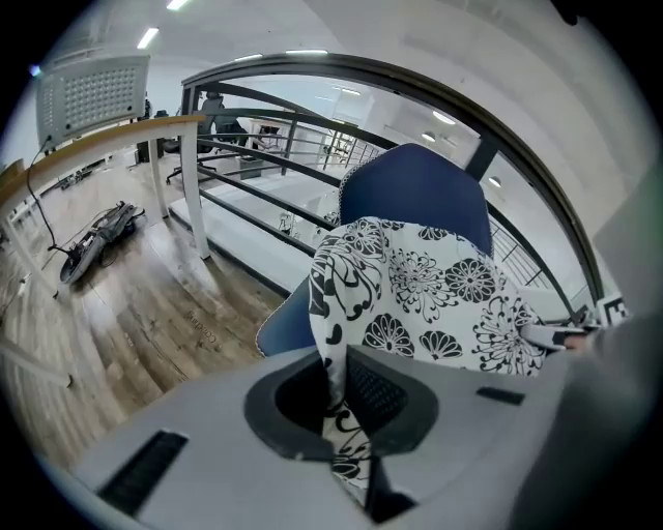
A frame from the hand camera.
From the camera's point of view, is pixel [202, 332] more than 50cm away? (Y/N)
=> Y
How far off is pixel [272, 345] from whoever took this picture in cm?
=> 53cm
What's the depth to pixel [228, 366] in cm?
=> 69cm
I want to know how far pixel [228, 366] is from pixel [224, 369]. I need it in cm.
=> 3cm
Not the pixel distance, the real one: how far is pixel [205, 330] from pixel [207, 323] in cm?
=> 5cm
